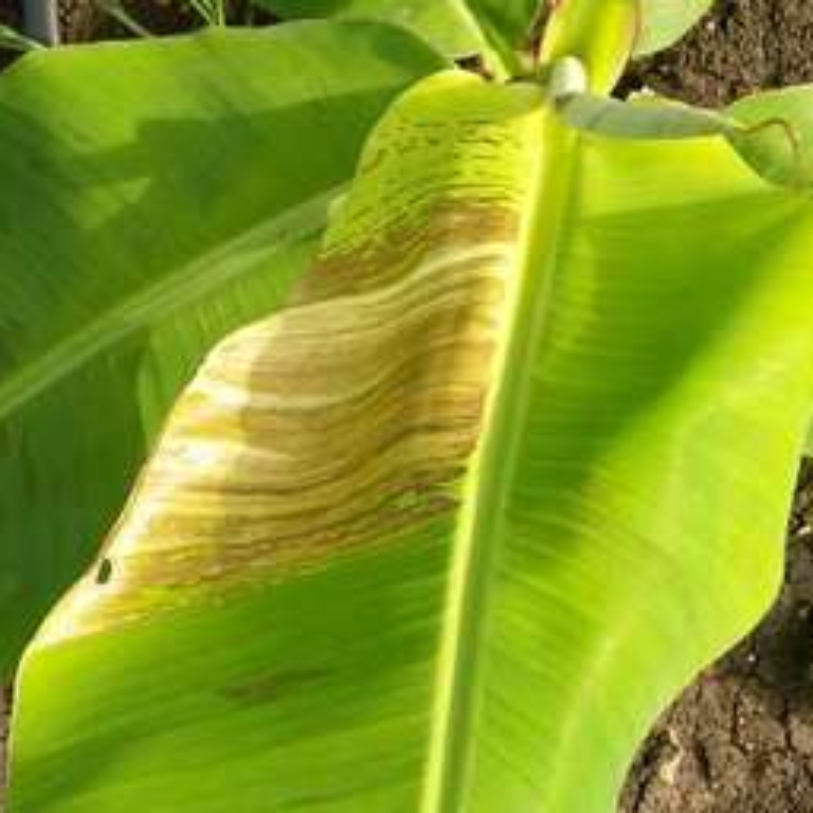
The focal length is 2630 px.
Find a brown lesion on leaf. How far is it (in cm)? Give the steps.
Pixel: (319, 423)
Edges: (84, 633), (516, 214)
Span in the image = sqrt((516 - 84)**2 + (633 - 214)**2) = 602 px
Physical span ~ 26.1 cm
Depth = focal length * physical span / span in the image = 2630 * 26.1 / 602 = 114.0 cm
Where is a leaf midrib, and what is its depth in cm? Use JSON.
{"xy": [74, 360], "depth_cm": 129.4}
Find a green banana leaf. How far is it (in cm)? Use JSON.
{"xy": [61, 325], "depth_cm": 129.5}
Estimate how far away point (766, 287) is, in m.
1.16
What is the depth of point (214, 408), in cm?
113.8
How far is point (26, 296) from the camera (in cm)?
129.7
